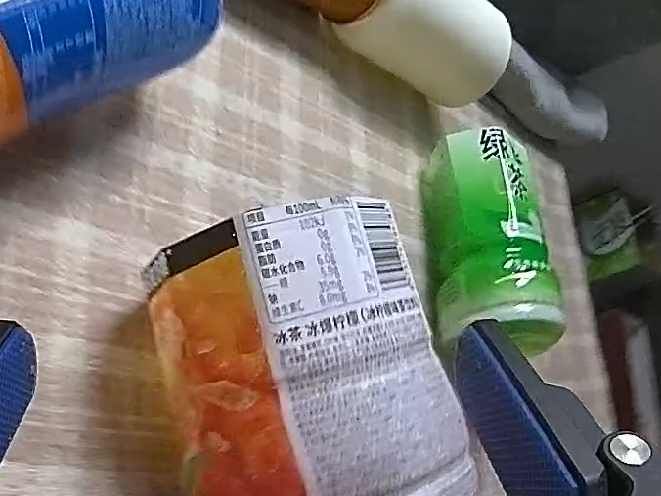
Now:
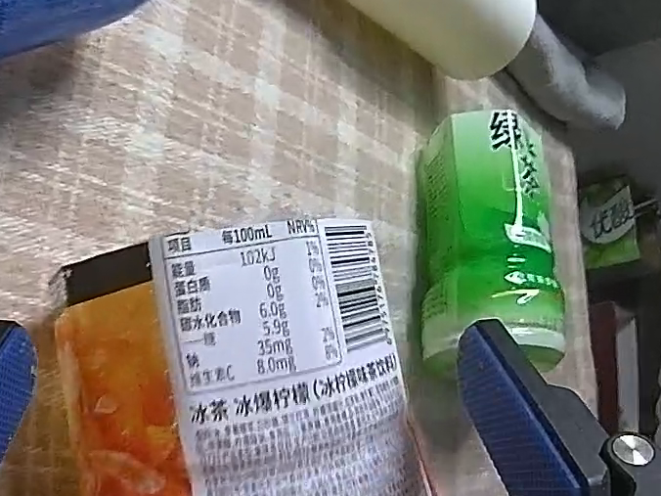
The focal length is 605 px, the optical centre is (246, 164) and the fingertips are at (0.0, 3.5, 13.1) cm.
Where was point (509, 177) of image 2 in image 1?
[500, 182]
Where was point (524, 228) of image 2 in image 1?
[518, 223]
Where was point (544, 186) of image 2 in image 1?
[534, 193]
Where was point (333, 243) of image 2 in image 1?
[364, 213]
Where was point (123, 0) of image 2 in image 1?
[182, 53]
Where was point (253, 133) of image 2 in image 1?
[282, 160]
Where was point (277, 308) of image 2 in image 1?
[329, 257]
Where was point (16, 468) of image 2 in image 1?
[117, 433]
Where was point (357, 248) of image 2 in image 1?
[381, 218]
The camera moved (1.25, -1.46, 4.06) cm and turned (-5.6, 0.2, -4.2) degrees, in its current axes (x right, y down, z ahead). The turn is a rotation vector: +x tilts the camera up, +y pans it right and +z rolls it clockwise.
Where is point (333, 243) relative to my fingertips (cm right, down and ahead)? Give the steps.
Match in image 1: (364, 213)
Lens distortion: small
With the camera's turn undone = (364, 213) rotated by (5.6, -0.2, 4.2) degrees = (360, 162)
Disparity in y = 162 - 243 = -81 px
Pixels from centre = 162 - 164 = -2 px
Depth = (focal length * move down - pixels from centre * move ahead) / disparity = (605 * (-1.46) - (-2) * 4.06) / (-81) = (-883.3 - (-8.12)) / (-81) = -875.18 / (-81) = 10.8 cm
Right of the camera = (x - centre x) * depth / focal length = (333 - 246) * 10.8 / 605 = 1.6 cm
Down from the camera = (y - centre y) * depth / focal length = (243 - 164) * 10.8 / 605 = 1.4 cm
From the fingertips = (right, down, depth) - fingertips = (1.6, 1.4, 10.8) - (0.0, 3.5, 13.1) = (1.6, -2.1, -2.3) cm
Between the fingers? no
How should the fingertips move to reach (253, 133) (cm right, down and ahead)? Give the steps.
Match in image 1: (282, 160)
Lens distortion: small
With the camera's turn undone = (282, 160) rotated by (5.6, -0.2, 4.2) degrees = (282, 103)
Disparity in y = 103 - 133 = -30 px
Pixels from centre = 103 - 164 = -61 px
Depth = (focal length * move down - pixels from centre * move ahead) / disparity = (605 * (-1.46) - (-61) * 4.06) / (-30) = (-883.3 - (-247.66)) / (-30) = -635.64 / (-30) = 21.2 cm
Right of the camera = (x - centre x) * depth / focal length = (253 - 246) * 21.2 / 605 = 0.2 cm
Down from the camera = (y - centre y) * depth / focal length = (133 - 164) * 21.2 / 605 = -1.1 cm
From the fingertips = (right, down, depth) - fingertips = (0.2, -1.1, 21.2) - (0.0, 3.5, 13.1) = (0.2, -4.6, 8.1) cm
Between the fingers? no
